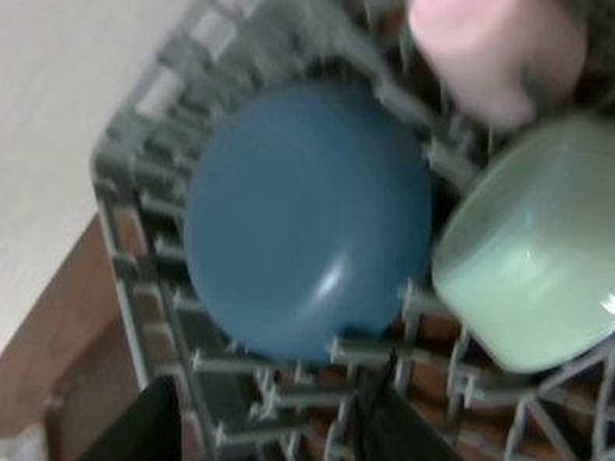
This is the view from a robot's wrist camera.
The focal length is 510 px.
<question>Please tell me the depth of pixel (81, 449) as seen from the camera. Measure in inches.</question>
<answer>Around 23.0 in</answer>
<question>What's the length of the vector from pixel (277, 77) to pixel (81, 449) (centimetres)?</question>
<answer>Around 48.9 cm</answer>
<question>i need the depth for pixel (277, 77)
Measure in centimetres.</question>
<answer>Around 47.4 cm</answer>
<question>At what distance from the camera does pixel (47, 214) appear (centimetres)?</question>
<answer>Around 64.3 cm</answer>
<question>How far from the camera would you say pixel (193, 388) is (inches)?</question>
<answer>Around 15.7 in</answer>
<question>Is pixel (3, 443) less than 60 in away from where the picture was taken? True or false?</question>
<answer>True</answer>
